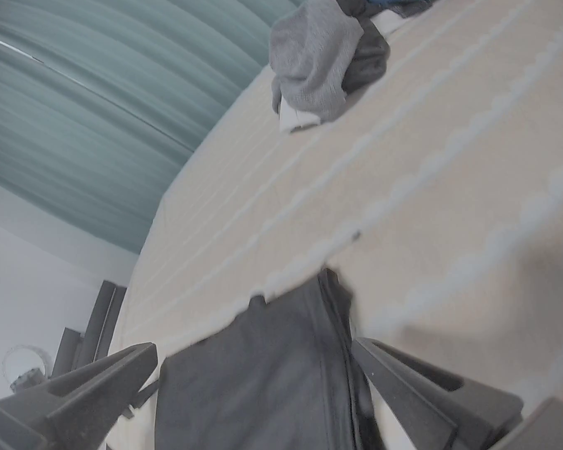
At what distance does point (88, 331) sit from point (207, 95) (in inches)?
91.86

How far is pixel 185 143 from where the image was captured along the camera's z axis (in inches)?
56.14

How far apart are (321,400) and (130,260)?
2.747 metres

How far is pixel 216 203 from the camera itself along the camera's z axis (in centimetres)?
44.2

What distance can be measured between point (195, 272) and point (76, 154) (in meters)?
1.901

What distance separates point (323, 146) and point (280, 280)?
6.54 inches

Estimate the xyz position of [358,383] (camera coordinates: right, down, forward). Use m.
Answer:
(0.050, 0.094, 0.109)

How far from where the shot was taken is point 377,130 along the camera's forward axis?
20.4 cm

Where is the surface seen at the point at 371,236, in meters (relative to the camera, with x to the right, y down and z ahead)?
(0.069, 0.008, 0.160)

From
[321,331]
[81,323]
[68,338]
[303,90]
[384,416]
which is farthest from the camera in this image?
[81,323]

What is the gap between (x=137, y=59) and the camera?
96.0 cm

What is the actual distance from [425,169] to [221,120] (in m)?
1.152

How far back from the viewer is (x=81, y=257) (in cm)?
168.5

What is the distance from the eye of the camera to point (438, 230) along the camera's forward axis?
0.412 feet

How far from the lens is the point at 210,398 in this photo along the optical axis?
166 mm

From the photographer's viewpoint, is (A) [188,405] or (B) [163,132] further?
(B) [163,132]

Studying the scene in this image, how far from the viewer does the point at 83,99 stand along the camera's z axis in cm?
99.6

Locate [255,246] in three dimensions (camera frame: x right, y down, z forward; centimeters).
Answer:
(-3.2, 2.6, 26.2)

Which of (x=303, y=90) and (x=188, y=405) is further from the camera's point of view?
(x=303, y=90)

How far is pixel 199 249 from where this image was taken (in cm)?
39.2

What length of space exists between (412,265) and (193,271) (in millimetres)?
347

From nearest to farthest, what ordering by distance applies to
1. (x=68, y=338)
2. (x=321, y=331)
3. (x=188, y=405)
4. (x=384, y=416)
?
(x=384, y=416) < (x=321, y=331) < (x=188, y=405) < (x=68, y=338)

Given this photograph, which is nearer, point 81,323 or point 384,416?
point 384,416
